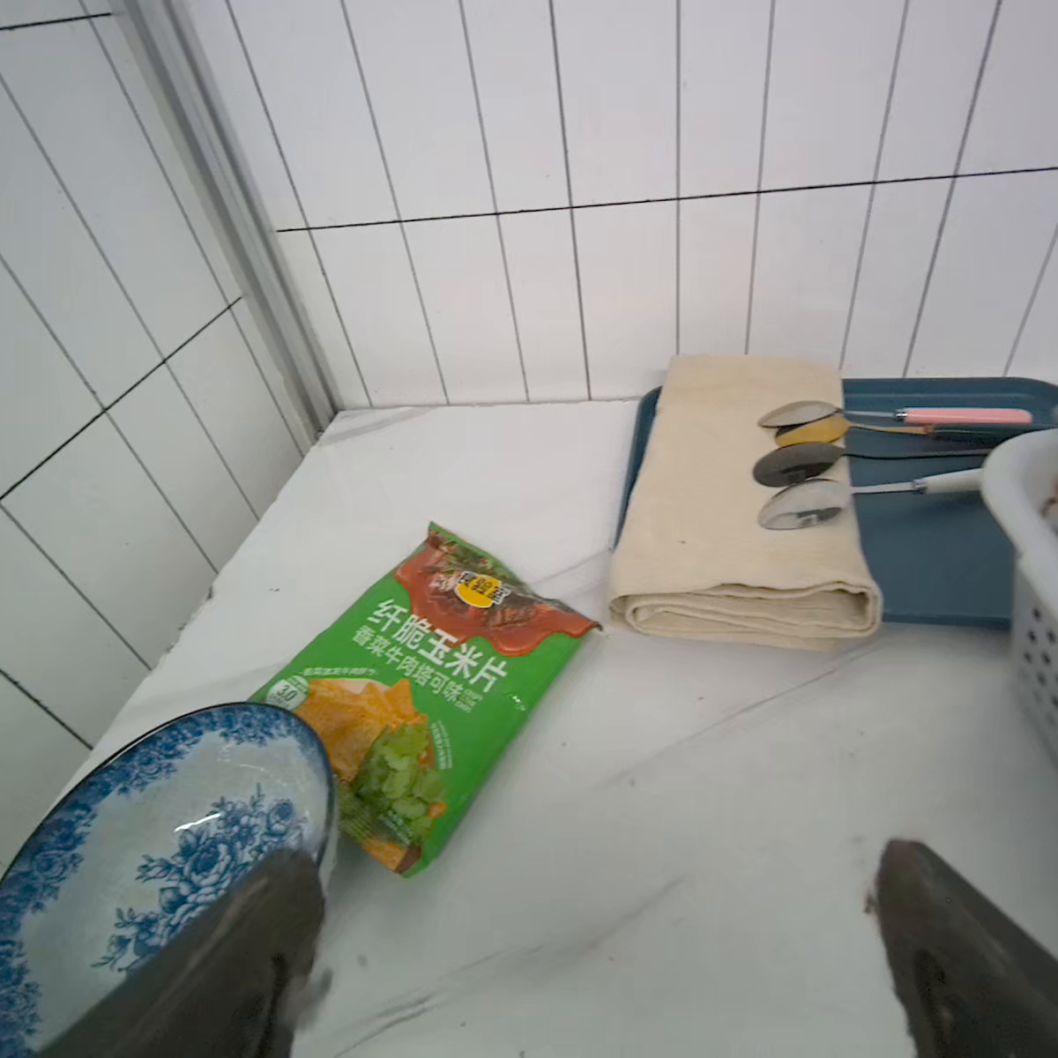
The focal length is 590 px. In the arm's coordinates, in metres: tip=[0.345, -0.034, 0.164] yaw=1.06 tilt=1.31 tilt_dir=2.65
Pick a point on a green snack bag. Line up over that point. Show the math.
Green snack bag: pixel (437, 677)
Going straight down, the gripper lands at: (595, 1052)
Error right in the picture ≈ -0.073 m
Error up in the picture ≈ 0.139 m
Picture right, in the arm's axes = (cos(yaw), sin(yaw)) = (cos(1.06), sin(1.06)) = (0.489, 0.872)
Picture up, in the arm's axes = (-sin(yaw), cos(yaw)) = (-0.872, 0.489)
Move = error right × picture right + error up × picture up = -0.073 × (0.489, 0.872) + 0.139 × (-0.872, 0.489) = (-0.157, 0.004) m
Goal = tip + move = (0.345, -0.034) + (-0.157, 0.004) = (0.188, -0.030) m
Distance to move = √((-0.157)² + 0.004²) = 0.157 m
Lined up before the move (within 0.02 m)? 0.157 ≥ 0.02, so no
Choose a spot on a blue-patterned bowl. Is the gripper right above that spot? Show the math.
Blue-patterned bowl: pixel (142, 869)
Going straight down, the gripper lands at: (595, 1052)
Error right in the picture ≈ -0.186 m
Error up in the picture ≈ 0.057 m
Picture right, in the arm's axes = (cos(yaw), sin(yaw)) = (cos(1.06), sin(1.06)) = (0.489, 0.872)
Picture up, in the arm's axes = (-sin(yaw), cos(yaw)) = (-0.872, 0.489)
Move = error right × picture right + error up × picture up = -0.186 × (0.489, 0.872) + 0.057 × (-0.872, 0.489) = (-0.141, -0.134) m
Goal = tip + move = (0.345, -0.034) + (-0.141, -0.134) = (0.204, -0.168) m
Distance to move = √((-0.141)² + (-0.134)²) = 0.195 m
Lined up (within 0.02 m)? 0.195 ≥ 0.02, so no
